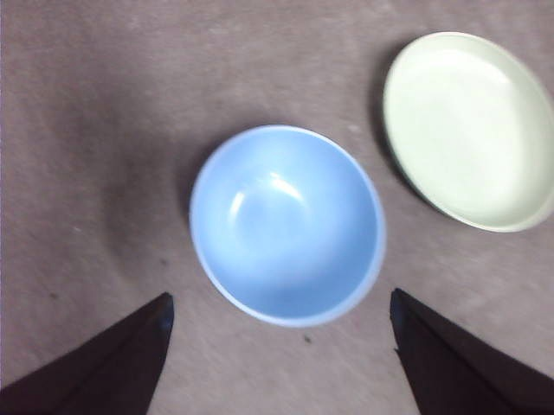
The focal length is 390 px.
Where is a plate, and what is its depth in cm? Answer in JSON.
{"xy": [473, 130], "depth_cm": 39.9}
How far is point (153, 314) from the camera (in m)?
0.105
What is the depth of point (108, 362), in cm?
8.5
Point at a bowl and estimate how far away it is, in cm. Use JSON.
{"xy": [287, 223], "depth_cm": 31.4}
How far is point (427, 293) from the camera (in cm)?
34.7
